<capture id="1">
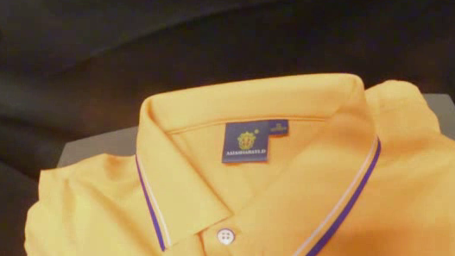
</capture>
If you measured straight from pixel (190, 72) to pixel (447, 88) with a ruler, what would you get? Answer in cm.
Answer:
Somewhere around 68.3 centimetres.
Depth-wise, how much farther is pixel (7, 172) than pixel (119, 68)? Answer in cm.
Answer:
16.3 centimetres, approximately.
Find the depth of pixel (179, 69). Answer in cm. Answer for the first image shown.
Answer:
Depth: 59.5 centimetres.
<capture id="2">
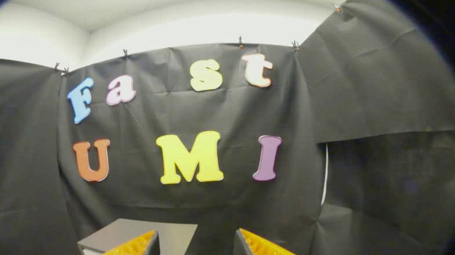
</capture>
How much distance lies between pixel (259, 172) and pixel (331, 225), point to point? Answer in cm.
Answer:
They're about 55.8 centimetres apart.
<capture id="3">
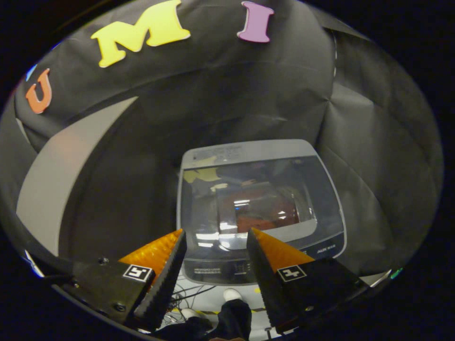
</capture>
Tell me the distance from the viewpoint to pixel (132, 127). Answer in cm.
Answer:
That's 23.4 centimetres.
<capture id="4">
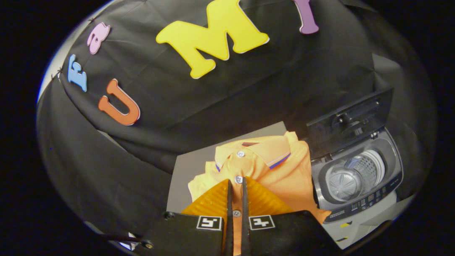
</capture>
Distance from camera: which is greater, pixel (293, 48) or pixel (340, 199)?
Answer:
Pixel (293, 48) is deeper.
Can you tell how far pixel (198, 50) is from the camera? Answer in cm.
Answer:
The depth is 43.1 centimetres.
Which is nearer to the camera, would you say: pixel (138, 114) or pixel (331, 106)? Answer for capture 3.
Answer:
The closer one is pixel (138, 114).
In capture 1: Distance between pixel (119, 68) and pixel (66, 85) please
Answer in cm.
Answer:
Estimated: 14.9 centimetres.
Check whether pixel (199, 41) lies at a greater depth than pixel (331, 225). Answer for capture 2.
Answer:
yes
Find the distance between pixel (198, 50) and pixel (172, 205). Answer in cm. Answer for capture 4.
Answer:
Just about 60.0 centimetres.
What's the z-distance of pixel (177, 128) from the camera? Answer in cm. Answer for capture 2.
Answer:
Roughly 102.3 centimetres.
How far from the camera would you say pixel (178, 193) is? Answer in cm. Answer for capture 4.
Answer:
I'd estimate 35.4 centimetres.
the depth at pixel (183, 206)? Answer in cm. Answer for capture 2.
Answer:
Estimated at 96.0 centimetres.
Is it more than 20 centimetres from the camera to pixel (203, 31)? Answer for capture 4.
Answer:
yes
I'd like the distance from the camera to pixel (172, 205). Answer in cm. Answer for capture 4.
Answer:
I'd say 33.1 centimetres.
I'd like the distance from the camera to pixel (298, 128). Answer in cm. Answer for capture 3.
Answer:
Roughly 72.1 centimetres.
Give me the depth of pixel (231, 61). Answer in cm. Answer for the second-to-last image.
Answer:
Roughly 47.4 centimetres.
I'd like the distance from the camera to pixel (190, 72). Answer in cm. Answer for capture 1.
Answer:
60.4 centimetres, roughly.
